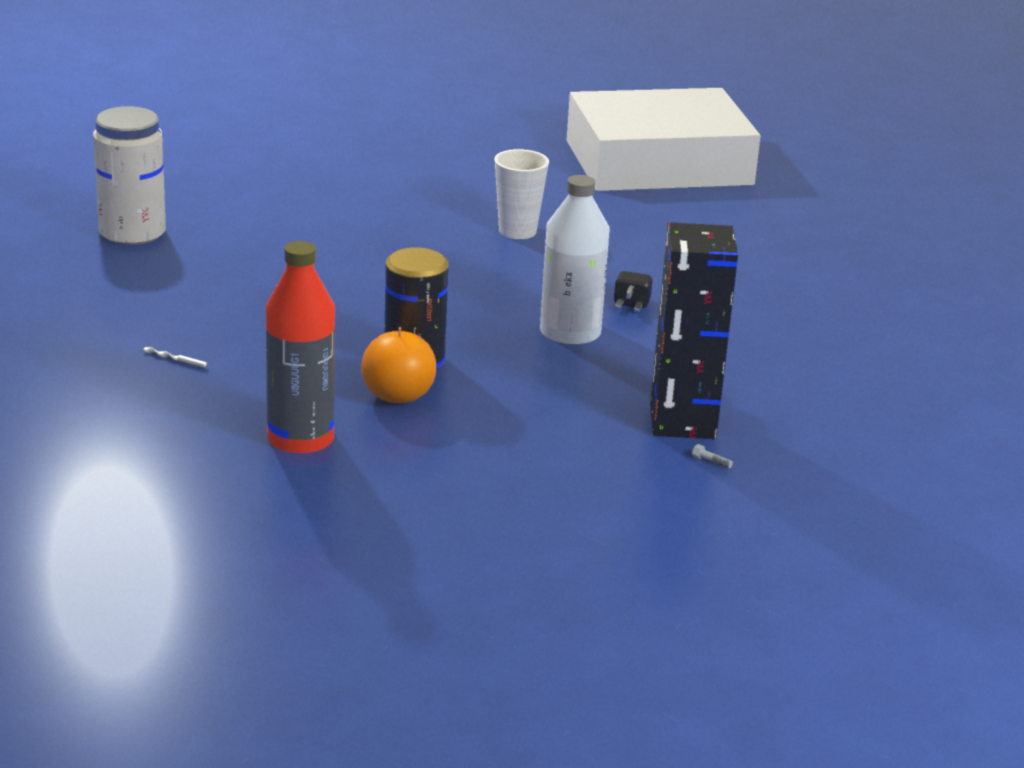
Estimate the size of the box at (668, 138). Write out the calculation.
Actual size ≈ 26.5 cm
Edge pixels: (567, 141), (759, 136)
Size in the image = √((759 - 567)² + (141 - 136)²) = 192 px
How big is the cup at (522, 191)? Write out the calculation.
Actual size ≈ 10.9 cm
Edge pixels: (522, 150), (522, 238)
Size in the image = 238 - 150 = 88 px
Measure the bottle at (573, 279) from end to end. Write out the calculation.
Actual size ≈ 19.0 cm
Edge pixels: (568, 343), (582, 175)
Size in the image = √((582 - 568)² + (343 - 175)²) = 169 px
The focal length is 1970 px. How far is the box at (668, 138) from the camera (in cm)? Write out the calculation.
Distance from the camera = focal length × actual size / size in the image = 1970 × 26.5 / 192 = 271.9 cm
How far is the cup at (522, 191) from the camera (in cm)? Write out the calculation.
Distance from the camera = focal length × actual size / size in the image = 1970 × 10.9 / 88 = 244.0 cm
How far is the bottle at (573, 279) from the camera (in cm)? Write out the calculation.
Distance from the camera = focal length × actual size / size in the image = 1970 × 19.0 / 169 = 221.5 cm
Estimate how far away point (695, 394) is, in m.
1.99
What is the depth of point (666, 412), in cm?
200.0
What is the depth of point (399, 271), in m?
2.04
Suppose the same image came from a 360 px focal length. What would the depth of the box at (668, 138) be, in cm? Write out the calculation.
Distance from the camera = focal length × actual size / size in the image = 360 × 26.5 / 192 = 49.7 cm
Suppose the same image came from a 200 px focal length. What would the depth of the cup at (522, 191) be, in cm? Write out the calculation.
Distance from the camera = focal length × actual size / size in the image = 200 × 10.9 / 88 = 24.8 cm
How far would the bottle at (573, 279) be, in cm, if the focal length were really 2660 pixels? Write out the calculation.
Distance from the camera = focal length × actual size / size in the image = 2660 × 19.0 / 169 = 299.1 cm
